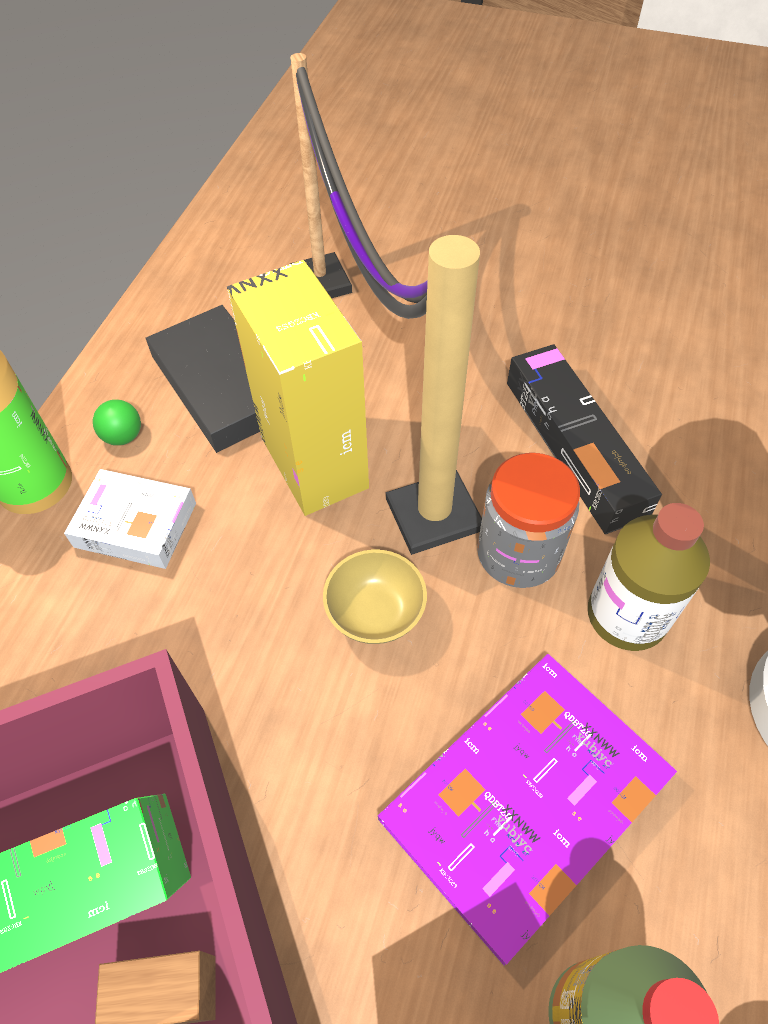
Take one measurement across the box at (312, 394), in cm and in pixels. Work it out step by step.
Actual size ≈ 20.6 cm
Edges: (283, 267), (337, 501)
Apparent size = √((337 - 283)² + (501 - 267)²) = 240 px
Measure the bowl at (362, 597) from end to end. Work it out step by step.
Actual size ≈ 8.2 cm
Edges: (323, 597), (426, 597)
Apparent size = 426 - 323 = 103 px
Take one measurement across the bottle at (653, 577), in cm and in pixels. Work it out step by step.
Actual size ≈ 6.5 cm
Edges: (611, 549), (689, 601)
Apparent size = √((689 - 611)² + (601 - 549)²) = 94 px
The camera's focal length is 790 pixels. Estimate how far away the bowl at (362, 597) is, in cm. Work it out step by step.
Depth = focal length · actual size / apparent size = 790 · 8.2 / 103 = 62.9 cm
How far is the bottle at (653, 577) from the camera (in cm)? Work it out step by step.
Depth = focal length · actual size / apparent size = 790 · 6.5 / 94 = 54.6 cm
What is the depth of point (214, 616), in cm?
65.0
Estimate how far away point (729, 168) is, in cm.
97.0
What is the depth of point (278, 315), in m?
0.576
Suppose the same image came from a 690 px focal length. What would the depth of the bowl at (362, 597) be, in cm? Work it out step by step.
Depth = focal length · actual size / apparent size = 690 · 8.2 / 103 = 54.9 cm
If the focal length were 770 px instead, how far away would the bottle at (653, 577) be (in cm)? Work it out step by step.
Depth = focal length · actual size / apparent size = 770 · 6.5 / 94 = 53.2 cm
